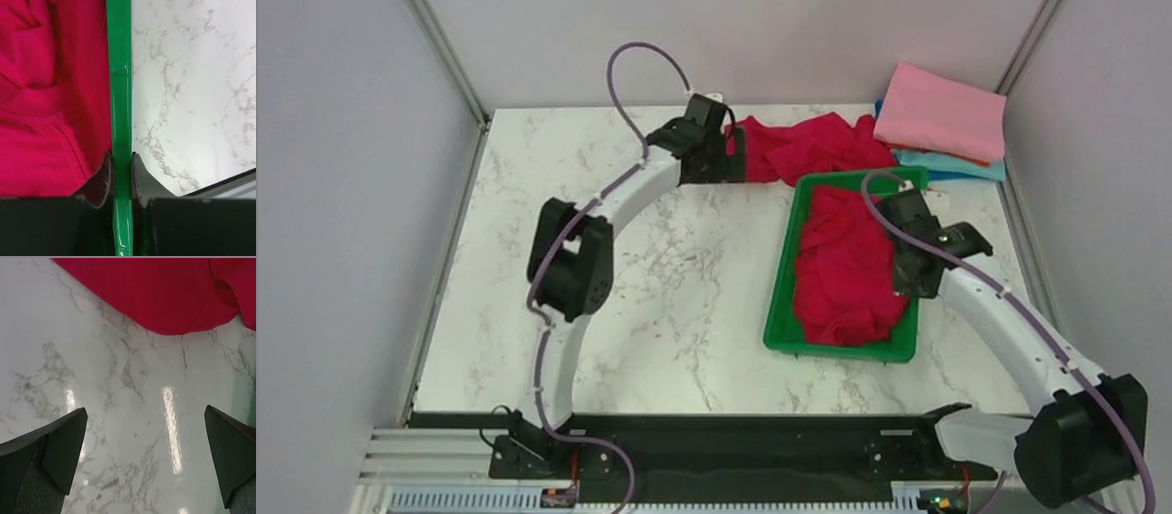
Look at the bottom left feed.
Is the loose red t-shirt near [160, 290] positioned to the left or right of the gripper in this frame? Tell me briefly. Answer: Right.
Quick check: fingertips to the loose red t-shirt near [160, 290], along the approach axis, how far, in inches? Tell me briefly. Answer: 5.1 inches in the pointing direction.
